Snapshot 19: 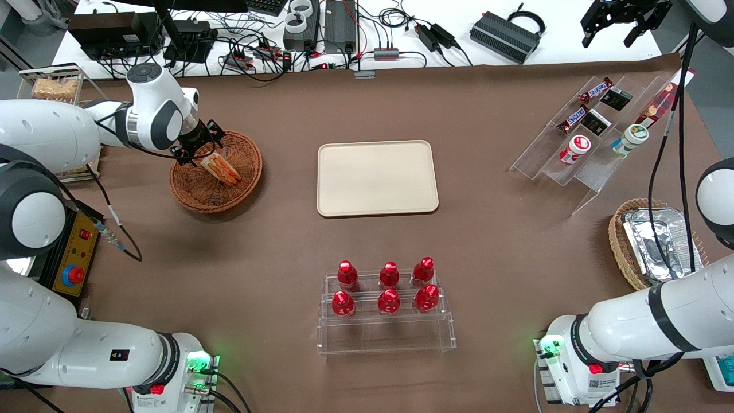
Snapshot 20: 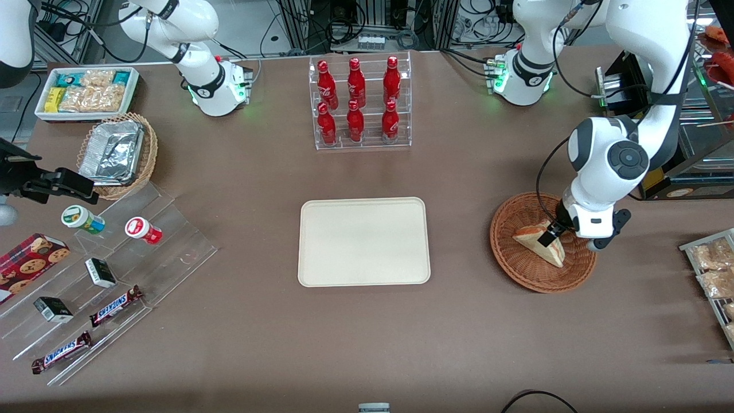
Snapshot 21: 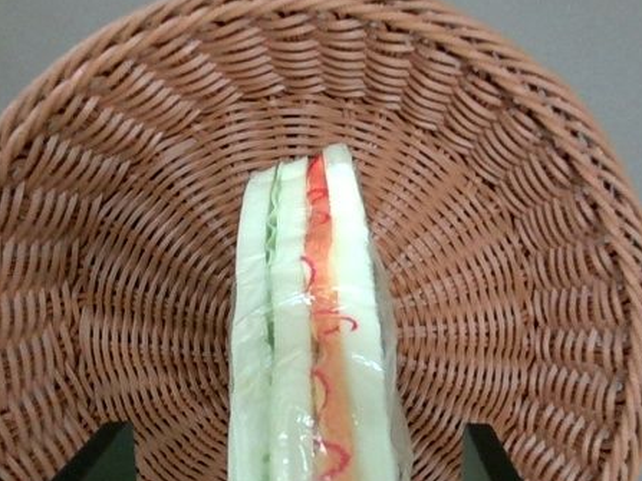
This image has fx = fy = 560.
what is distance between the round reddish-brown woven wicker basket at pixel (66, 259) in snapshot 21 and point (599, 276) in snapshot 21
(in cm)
23.5
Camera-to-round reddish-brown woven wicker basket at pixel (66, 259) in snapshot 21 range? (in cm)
26.2
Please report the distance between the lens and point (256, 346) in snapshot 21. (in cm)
17.1
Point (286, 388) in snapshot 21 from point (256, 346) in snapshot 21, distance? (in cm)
1.8
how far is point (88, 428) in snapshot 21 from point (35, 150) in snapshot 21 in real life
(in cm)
13.2
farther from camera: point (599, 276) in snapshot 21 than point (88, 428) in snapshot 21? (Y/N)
N.
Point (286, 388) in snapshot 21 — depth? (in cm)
16.0
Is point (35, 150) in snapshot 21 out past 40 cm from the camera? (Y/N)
N.
